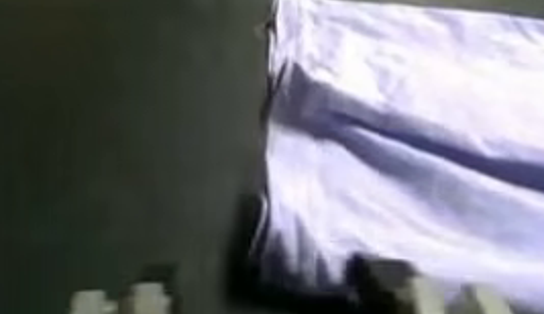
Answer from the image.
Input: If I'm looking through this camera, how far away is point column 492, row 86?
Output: 14.9 in
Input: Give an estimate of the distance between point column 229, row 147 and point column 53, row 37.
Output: 5.7 in
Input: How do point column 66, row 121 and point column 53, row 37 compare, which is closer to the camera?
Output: point column 66, row 121
